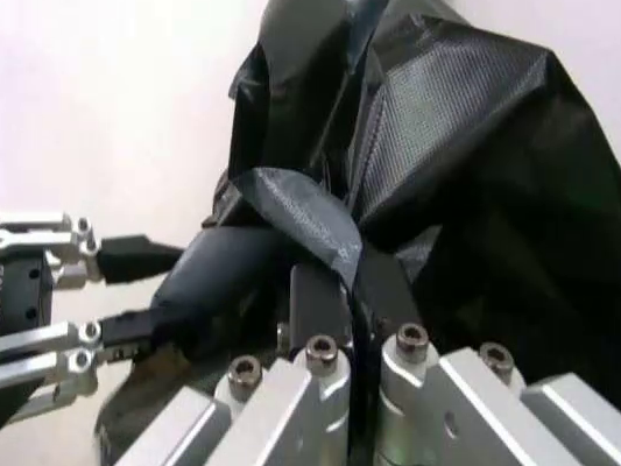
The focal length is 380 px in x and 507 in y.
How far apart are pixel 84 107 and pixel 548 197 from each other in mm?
477

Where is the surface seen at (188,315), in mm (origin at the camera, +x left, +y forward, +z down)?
(71, 217, 36)

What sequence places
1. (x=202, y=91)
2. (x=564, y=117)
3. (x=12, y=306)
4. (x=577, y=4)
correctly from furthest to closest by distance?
(x=202, y=91) > (x=577, y=4) > (x=12, y=306) > (x=564, y=117)

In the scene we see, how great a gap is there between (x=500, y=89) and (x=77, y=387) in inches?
8.82

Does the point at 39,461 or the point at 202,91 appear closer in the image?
the point at 202,91

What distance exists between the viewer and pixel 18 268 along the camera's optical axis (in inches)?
8.15

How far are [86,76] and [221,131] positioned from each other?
182 millimetres

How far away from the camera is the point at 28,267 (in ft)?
0.69

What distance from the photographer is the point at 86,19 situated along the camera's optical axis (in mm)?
423

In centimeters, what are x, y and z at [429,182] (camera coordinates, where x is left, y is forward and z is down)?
(-4.0, 13.0, -1.3)

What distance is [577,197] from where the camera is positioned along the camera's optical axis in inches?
5.02

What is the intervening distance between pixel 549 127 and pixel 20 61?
56.7cm

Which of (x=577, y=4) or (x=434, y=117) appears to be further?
(x=577, y=4)

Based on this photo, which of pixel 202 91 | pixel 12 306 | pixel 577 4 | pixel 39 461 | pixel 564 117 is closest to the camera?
pixel 564 117

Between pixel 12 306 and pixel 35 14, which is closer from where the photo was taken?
pixel 12 306

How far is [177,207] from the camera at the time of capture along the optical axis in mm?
418

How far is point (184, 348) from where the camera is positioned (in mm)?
221

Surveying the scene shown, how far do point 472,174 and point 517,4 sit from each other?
0.24 m

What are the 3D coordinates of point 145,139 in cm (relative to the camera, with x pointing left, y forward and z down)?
(18.7, 42.1, -7.9)

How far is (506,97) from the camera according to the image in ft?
0.41

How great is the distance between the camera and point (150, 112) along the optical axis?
415 millimetres

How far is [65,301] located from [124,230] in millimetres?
133

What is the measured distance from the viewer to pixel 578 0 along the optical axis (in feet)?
0.96
